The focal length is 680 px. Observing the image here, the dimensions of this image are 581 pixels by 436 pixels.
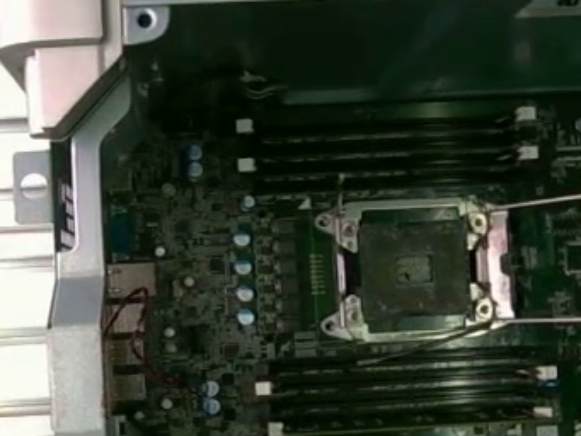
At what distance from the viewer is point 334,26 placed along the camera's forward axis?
257 millimetres

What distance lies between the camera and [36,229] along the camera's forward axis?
1.197 feet

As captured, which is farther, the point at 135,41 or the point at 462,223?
the point at 462,223

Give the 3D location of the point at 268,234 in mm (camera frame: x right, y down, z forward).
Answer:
(-12, 9, 363)

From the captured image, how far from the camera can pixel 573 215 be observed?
39.1cm

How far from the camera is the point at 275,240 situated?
0.36 meters

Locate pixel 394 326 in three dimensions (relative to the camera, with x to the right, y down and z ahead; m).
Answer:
(0.054, 0.058, 0.366)

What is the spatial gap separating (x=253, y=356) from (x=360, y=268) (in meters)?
0.07

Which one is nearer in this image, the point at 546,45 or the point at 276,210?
the point at 546,45

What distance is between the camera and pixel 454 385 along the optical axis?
0.37 m

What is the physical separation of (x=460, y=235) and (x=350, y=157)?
7.2 centimetres

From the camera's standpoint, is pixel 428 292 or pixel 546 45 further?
pixel 428 292

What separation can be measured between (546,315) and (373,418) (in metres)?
0.11

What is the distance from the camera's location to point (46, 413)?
352 millimetres

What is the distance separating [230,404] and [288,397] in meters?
0.03

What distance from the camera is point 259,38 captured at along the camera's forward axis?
0.26 m

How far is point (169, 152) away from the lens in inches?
14.22
